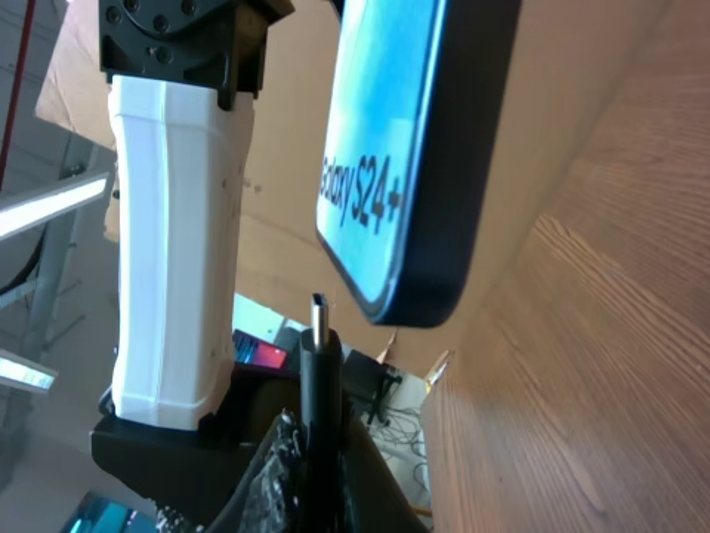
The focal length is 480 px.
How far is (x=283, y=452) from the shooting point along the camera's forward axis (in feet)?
0.241

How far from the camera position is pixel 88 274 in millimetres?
4189

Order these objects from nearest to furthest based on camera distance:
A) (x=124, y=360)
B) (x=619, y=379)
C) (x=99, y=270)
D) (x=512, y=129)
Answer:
1. (x=124, y=360)
2. (x=619, y=379)
3. (x=512, y=129)
4. (x=99, y=270)

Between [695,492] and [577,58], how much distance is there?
0.635 meters

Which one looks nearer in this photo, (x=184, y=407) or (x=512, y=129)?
(x=184, y=407)

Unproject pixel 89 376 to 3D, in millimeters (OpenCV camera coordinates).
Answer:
(-2526, 1048, 4431)

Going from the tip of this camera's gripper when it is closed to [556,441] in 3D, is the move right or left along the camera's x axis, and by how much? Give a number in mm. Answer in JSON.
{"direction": "right", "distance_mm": 215}

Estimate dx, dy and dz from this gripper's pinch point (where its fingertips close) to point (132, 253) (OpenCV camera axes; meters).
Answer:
(-0.108, -0.041, 0.141)

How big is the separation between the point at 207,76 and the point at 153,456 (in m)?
0.199

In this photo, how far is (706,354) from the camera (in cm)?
39.2

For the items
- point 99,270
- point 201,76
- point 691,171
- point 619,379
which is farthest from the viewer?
point 99,270

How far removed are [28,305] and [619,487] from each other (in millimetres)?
4711

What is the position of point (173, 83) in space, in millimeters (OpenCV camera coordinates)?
(-80, -81, 208)

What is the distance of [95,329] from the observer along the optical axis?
4.338 meters

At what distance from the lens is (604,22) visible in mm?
733

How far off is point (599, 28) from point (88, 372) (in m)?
4.886

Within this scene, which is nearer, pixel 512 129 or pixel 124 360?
pixel 124 360

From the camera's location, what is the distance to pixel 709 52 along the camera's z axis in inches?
22.67

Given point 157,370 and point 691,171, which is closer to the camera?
point 157,370

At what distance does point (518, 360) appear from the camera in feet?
2.169

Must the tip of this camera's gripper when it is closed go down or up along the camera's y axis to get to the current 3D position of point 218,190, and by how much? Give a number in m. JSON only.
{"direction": "up", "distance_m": 0.071}

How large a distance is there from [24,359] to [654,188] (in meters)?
4.483

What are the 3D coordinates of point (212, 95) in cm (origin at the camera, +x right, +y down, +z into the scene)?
(-6.4, -7.6, 21.1)

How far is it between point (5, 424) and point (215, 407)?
5.295 meters

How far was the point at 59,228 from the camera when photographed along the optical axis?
391.9 centimetres

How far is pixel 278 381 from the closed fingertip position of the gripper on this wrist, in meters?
0.244

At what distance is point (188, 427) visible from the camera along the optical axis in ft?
0.860
